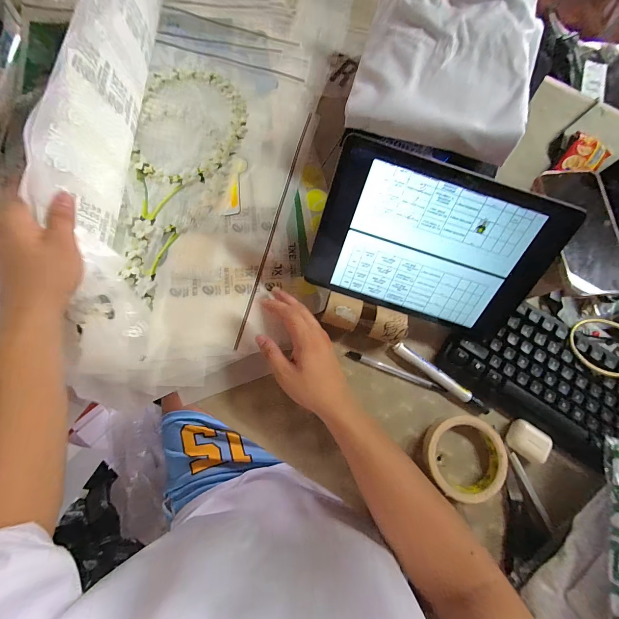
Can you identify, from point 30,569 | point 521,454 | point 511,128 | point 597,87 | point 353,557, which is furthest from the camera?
point 597,87

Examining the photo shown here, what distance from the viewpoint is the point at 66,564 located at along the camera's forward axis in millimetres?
214

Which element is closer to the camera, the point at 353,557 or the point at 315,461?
the point at 353,557

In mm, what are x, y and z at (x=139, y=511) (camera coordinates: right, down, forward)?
(-356, 422, 595)

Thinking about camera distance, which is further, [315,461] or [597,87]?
[597,87]

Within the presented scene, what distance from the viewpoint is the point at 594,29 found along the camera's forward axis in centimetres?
162.9

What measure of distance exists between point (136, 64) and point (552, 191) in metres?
0.52

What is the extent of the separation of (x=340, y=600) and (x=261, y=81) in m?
0.65

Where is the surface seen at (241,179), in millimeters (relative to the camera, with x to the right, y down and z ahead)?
(-96, -185, 405)

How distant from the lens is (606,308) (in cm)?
38.8

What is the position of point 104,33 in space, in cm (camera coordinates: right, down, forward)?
(-21.6, -29.0, 30.0)

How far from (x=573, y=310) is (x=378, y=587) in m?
0.41

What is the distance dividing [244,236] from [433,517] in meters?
0.39

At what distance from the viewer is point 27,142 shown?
0.25 meters

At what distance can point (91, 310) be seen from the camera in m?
0.30

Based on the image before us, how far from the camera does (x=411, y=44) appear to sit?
1.182 feet

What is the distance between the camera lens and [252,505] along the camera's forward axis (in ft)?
1.29

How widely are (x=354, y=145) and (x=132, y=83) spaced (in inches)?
11.66

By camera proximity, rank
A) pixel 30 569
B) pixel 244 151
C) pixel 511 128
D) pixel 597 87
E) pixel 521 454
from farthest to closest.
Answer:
pixel 597 87
pixel 244 151
pixel 521 454
pixel 511 128
pixel 30 569

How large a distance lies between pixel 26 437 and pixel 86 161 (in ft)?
0.91

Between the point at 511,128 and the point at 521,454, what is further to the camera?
the point at 521,454

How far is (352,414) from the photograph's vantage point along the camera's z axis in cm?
30.4

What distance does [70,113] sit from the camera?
0.28 metres
